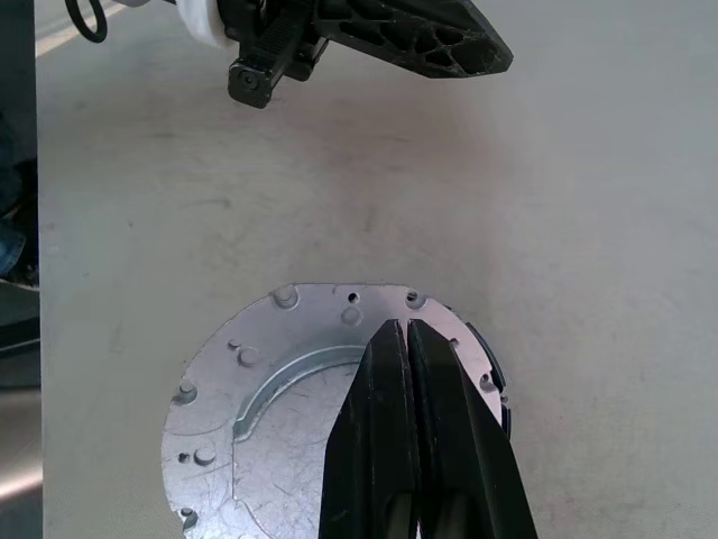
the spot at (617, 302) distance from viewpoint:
206 millimeters
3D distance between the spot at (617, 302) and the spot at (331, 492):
193 millimeters
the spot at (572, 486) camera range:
167 millimeters
